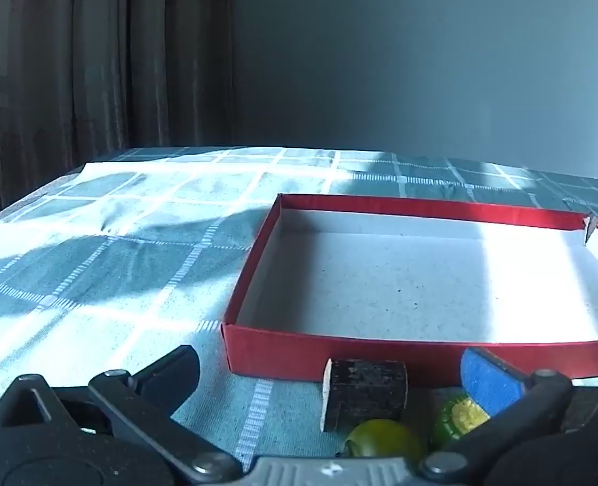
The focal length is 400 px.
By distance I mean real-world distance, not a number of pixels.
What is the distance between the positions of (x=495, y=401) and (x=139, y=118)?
1052 mm

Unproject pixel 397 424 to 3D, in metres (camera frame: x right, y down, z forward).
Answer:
(0.037, 0.070, 0.139)

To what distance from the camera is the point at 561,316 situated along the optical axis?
9.27 inches

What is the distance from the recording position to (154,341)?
0.223m

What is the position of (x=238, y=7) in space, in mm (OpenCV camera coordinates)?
(-219, -792, 1163)

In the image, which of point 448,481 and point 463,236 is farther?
point 463,236

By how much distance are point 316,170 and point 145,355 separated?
1.220 ft

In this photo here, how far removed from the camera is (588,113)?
856 millimetres

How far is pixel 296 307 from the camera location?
253 millimetres

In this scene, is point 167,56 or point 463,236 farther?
point 167,56

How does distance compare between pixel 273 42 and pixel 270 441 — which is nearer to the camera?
pixel 270 441

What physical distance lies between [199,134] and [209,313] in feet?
3.575

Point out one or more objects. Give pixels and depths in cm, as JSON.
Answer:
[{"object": "shallow red box", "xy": [449, 355], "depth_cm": 17.6}, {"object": "green fruit", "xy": [385, 440], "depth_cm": 13.3}]

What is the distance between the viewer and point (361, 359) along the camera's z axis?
0.180 m

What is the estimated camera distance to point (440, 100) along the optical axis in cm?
104.3

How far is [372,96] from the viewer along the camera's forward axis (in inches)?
44.11

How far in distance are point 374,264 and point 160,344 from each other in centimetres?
16.9

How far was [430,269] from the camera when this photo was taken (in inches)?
11.64
